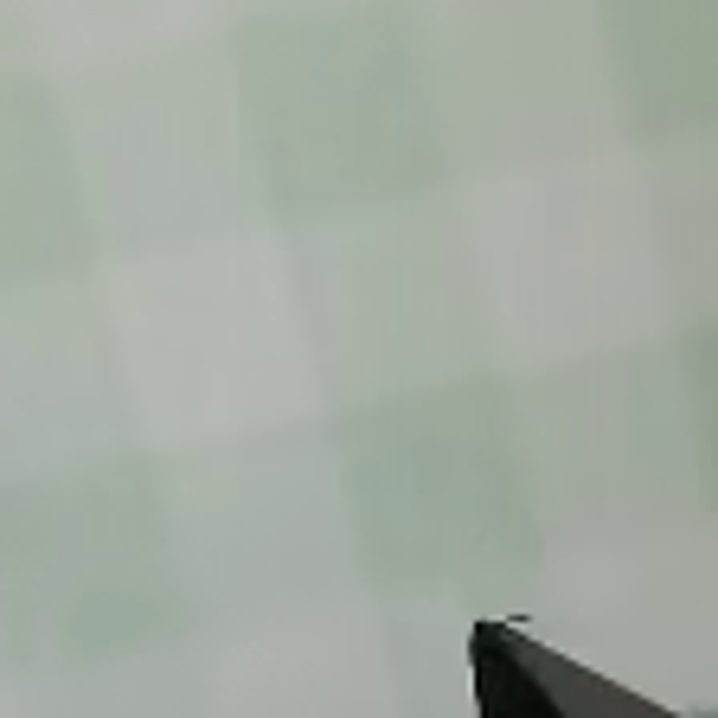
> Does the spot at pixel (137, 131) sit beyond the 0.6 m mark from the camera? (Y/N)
N
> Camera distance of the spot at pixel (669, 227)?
0.343 m
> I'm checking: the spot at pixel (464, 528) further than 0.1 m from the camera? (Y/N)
Y
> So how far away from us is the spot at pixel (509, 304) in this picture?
0.338 m
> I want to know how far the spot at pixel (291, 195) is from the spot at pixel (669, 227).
0.082 m
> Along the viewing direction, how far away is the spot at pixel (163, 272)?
0.325 m
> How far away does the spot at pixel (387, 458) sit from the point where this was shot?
0.334 m
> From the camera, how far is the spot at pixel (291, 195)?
0.329 m
